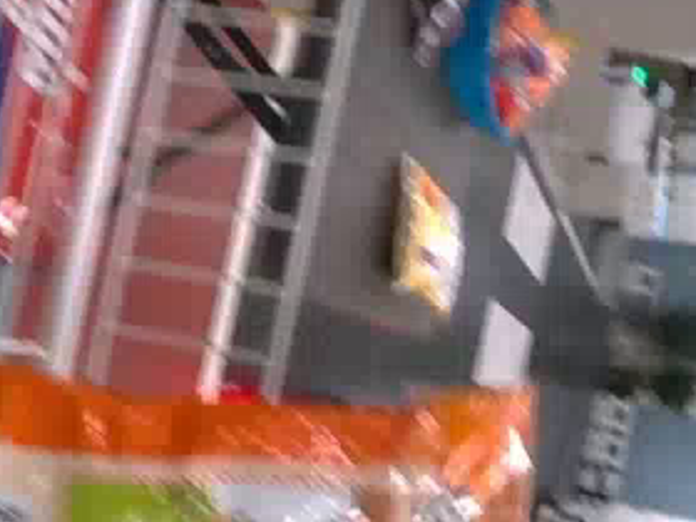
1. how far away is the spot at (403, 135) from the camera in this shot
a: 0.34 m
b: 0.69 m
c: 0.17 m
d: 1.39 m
d
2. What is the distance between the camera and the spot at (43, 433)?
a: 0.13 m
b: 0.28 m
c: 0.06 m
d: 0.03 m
b
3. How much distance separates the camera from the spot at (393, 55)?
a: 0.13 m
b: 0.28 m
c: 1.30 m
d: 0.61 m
c
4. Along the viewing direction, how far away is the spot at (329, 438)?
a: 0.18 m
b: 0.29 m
b
